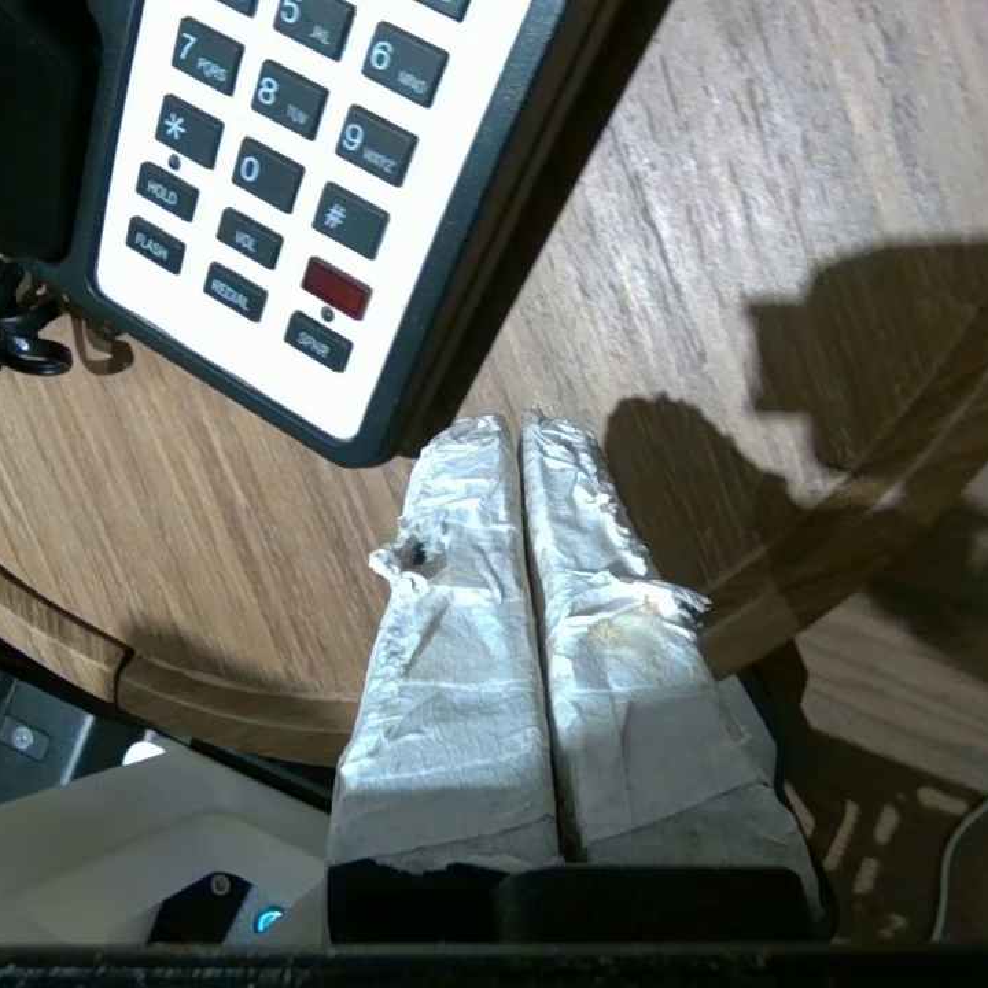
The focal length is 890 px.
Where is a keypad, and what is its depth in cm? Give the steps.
Location: (406, 63)
Endpoints: (370, 46), (440, 81)
Size in pixels = sqrt((440 - 370)^2 + (81 - 46)^2) = 78 px
Physical size: about 1.4 cm
Depth = focal length * physical size / size in pixels = 890 * 1.4 / 78 = 16.0 cm
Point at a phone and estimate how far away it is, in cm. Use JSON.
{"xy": [265, 176], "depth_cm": 17.4}
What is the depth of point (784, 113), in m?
0.174
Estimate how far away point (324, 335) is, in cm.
18.3
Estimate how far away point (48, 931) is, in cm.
25.8
